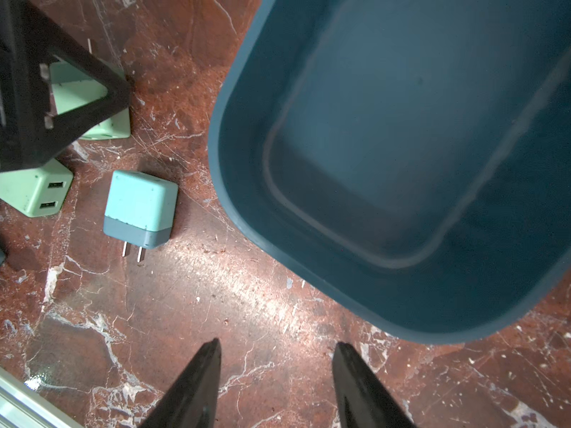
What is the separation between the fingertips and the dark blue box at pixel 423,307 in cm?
8.6 centimetres in a straight line.
